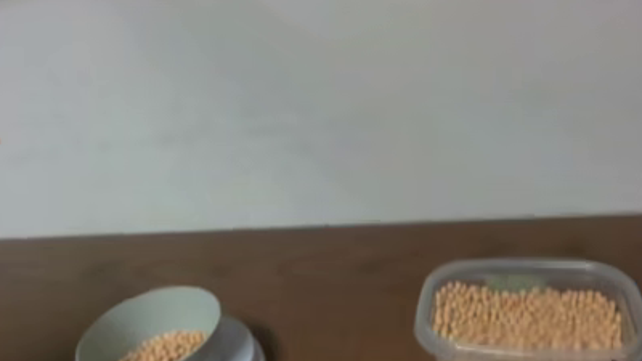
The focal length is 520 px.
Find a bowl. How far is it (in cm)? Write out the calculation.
Position in the image: (162, 310)
Edge pixels: (77, 348), (217, 348)
Size in the image = 217 - 77 = 140 px
Actual size ≈ 11.8 cm
Distance = focal length × actual size / size in the image = 520 × 11.8 / 140 = 43.8 cm
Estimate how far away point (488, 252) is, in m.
0.59
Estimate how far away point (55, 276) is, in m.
0.73
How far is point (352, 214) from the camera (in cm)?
69.5
